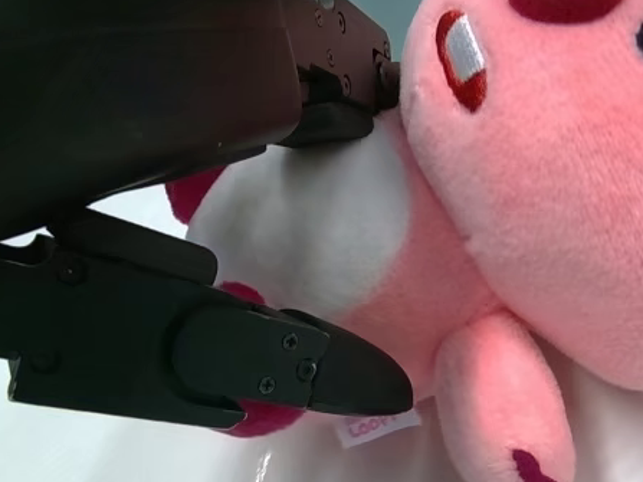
### Please determine whether pixel (55, 55) is closer to the camera than pixel (197, 317). (yes/no)
Yes.

### Find the distance between pixel (345, 124) and the camera. Roughly is fine. Write numbers in words.
Thirteen centimetres.

### which of pixel (95, 71) and pixel (427, 320) does the camera see from farther away
Pixel (427, 320).

### Depth of pixel (32, 146) from the viewer? Roughly is fine. Write numbers in words.
Six centimetres.

